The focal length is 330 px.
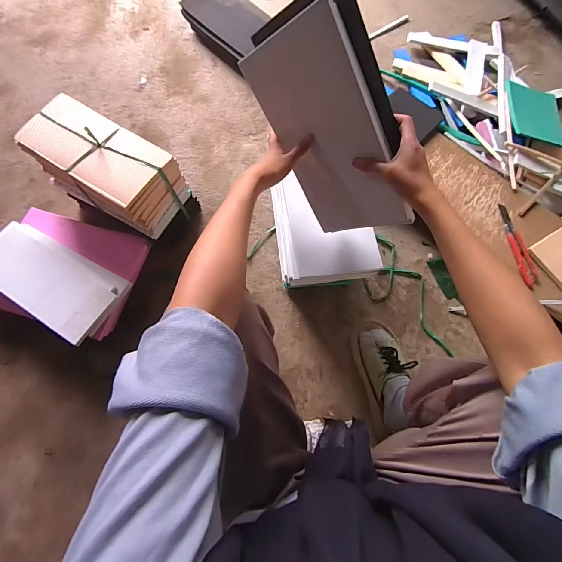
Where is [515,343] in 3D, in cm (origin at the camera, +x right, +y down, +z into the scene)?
(21.6, 5.6, 29.8)

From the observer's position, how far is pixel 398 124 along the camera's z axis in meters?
0.41

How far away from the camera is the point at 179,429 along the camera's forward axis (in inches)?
8.36

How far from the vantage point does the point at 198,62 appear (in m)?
0.97

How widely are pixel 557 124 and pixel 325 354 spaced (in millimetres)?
871

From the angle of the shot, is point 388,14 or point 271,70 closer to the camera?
point 271,70

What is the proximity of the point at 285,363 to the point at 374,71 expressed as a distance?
1.879 ft

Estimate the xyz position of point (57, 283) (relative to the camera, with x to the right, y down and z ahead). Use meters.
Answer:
(-0.440, 0.001, 0.657)

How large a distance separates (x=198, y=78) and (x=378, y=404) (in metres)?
1.01

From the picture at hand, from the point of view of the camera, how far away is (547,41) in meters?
1.02

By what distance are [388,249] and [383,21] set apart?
0.81 metres

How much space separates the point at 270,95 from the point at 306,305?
0.46 m

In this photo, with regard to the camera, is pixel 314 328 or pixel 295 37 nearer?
pixel 295 37

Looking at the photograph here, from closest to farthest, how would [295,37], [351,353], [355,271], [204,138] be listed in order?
[295,37], [355,271], [351,353], [204,138]

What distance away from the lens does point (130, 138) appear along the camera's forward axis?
60.9 centimetres

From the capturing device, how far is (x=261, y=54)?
40.3 cm

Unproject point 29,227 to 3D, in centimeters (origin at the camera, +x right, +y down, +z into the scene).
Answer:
(-53.7, -11.8, 70.2)

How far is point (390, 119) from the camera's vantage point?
15.83 inches

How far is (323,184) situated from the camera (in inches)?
19.21

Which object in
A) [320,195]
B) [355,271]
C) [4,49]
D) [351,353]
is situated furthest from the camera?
[4,49]

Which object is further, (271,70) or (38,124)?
(38,124)

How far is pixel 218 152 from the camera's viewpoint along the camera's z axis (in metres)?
0.88

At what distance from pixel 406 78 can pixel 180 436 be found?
3.538 ft
